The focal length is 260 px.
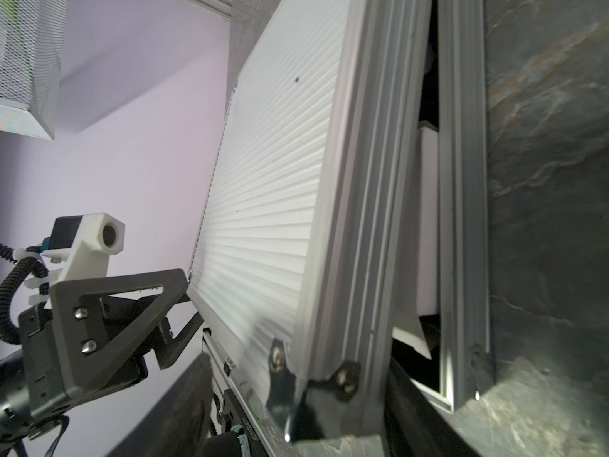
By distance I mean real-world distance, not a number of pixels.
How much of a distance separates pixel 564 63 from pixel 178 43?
66.9 cm

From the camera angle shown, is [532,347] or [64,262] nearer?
[532,347]

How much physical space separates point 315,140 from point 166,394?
0.298 ft

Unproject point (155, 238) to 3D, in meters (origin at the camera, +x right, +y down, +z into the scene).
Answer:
(-0.317, 0.019, 0.533)

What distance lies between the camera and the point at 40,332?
147 millimetres

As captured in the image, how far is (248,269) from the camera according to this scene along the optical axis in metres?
0.129

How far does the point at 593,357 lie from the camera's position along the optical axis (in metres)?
0.094

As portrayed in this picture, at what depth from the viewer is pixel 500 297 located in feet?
0.383

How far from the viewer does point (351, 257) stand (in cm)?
7.3

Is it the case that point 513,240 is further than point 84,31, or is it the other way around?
point 84,31

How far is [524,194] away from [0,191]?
0.683 meters

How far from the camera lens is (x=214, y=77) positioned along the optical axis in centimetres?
58.6

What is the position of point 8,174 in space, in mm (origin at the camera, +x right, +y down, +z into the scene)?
(-513, -87, 418)

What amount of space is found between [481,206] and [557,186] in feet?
0.079

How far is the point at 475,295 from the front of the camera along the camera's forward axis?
11.3 cm

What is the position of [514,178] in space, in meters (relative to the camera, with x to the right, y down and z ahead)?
(0.089, -0.020, 0.114)

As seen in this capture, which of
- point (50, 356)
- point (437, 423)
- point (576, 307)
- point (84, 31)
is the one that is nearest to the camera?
point (437, 423)

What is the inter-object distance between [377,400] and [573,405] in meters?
0.080

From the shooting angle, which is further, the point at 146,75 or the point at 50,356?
the point at 146,75

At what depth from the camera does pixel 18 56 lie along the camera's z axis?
0.335 m

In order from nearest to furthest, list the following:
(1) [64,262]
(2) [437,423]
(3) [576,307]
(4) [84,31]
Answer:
(2) [437,423] → (3) [576,307] → (1) [64,262] → (4) [84,31]

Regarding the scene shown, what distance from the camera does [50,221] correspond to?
1.471 feet

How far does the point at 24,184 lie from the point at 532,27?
2.203ft
